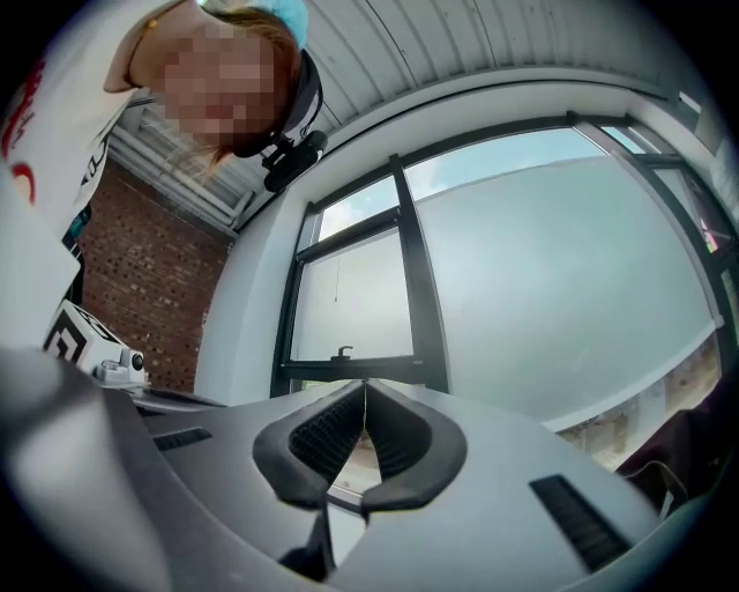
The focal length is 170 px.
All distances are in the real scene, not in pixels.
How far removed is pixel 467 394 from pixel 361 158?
1.735m

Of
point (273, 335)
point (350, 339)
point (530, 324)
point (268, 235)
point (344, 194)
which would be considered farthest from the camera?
point (344, 194)

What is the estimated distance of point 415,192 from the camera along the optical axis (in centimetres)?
108.1

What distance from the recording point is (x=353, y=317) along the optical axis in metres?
0.888

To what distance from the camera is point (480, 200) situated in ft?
2.653

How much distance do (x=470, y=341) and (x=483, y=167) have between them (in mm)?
1110

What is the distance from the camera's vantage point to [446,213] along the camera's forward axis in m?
0.889

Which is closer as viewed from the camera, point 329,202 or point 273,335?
point 273,335

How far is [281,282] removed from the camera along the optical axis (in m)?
1.181

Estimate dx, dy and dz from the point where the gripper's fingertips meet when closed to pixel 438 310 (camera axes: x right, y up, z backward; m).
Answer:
(0.275, -0.026, -0.537)

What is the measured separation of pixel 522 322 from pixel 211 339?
197.6 centimetres

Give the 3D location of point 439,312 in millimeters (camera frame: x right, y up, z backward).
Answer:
(277, -89, -653)

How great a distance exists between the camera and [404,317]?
29.40 inches

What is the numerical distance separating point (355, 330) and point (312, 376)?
1.140 feet

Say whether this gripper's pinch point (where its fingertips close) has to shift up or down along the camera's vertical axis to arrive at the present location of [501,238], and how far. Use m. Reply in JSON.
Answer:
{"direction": "up", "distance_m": 0.292}

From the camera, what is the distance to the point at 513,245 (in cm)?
64.4

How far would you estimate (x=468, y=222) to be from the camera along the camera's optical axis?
2.628 feet

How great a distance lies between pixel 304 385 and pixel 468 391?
2.929ft

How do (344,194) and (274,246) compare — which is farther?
(344,194)

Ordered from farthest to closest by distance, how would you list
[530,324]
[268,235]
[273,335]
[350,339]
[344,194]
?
[344,194] → [268,235] → [273,335] → [350,339] → [530,324]

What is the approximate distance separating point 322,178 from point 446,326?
1.591m

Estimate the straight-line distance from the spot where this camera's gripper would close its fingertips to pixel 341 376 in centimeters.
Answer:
75.5

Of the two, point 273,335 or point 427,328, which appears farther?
point 273,335

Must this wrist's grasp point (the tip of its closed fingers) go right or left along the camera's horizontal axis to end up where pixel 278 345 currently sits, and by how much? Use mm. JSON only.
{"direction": "left", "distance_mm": 567}

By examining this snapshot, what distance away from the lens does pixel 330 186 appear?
152.3 cm

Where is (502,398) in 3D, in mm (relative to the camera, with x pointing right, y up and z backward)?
(478, -386, -472)

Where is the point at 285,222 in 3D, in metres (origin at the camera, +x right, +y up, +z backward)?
(-0.693, 0.564, -1.333)
